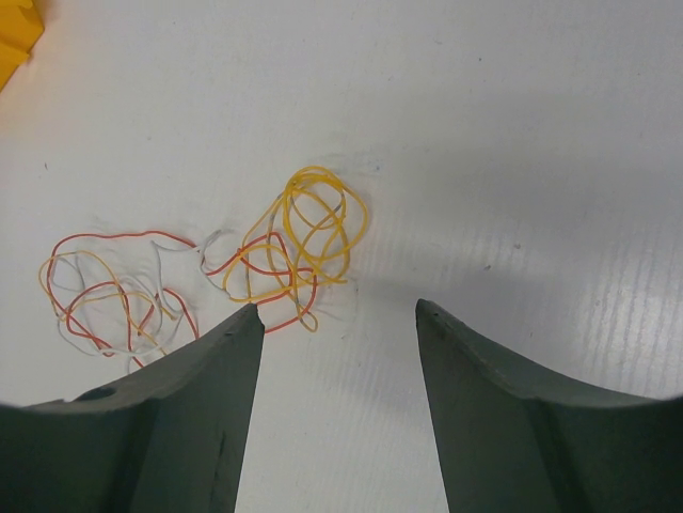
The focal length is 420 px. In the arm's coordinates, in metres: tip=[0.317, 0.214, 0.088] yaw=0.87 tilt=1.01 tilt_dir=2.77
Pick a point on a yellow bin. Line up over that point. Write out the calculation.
Yellow bin: pixel (19, 20)
Going straight down, the gripper lands at: (406, 302)
Offset right in the image ≈ -0.329 m
Offset up in the image ≈ 0.232 m
Image right, in the arm's axes = (cos(yaw), sin(yaw)) = (cos(0.87), sin(0.87)) = (0.645, 0.764)
Image up, in the arm's axes = (-sin(yaw), cos(yaw)) = (-0.764, 0.645)
Move = offset right · image right + offset up · image up = -0.329 · (0.645, 0.764) + 0.232 · (-0.764, 0.645) = (-0.389, -0.102) m
New position = tip + move = (0.317, 0.214) + (-0.389, -0.102) = (-0.072, 0.112) m
Length of the move = √((-0.389)² + (-0.102)²) = 0.402 m
Already lined up (within 0.02 m)? 0.402 ≥ 0.02, so no
